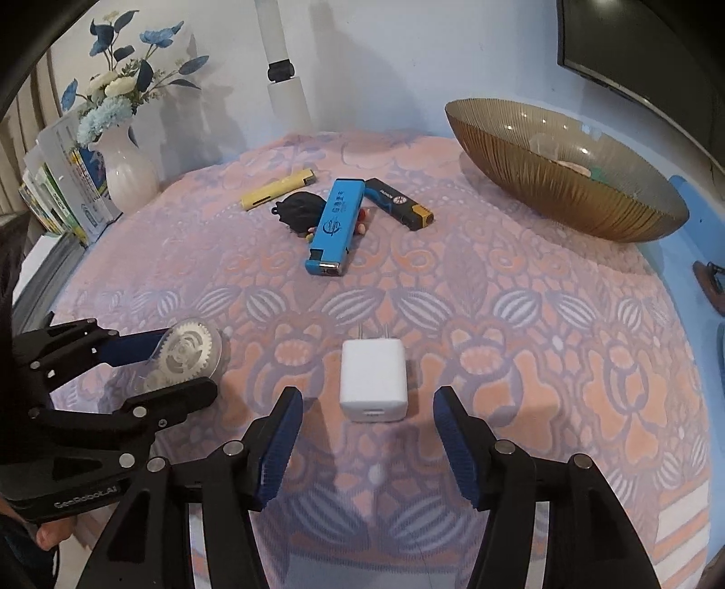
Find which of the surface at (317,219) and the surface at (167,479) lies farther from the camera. The surface at (317,219).
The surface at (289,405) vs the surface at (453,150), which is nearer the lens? The surface at (289,405).
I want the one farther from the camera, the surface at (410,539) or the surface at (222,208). The surface at (222,208).
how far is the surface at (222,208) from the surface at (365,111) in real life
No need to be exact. 270 mm.
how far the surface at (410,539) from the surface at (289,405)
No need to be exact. 75 mm.
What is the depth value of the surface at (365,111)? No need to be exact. 345 mm.
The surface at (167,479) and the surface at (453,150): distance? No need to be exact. 367 mm.
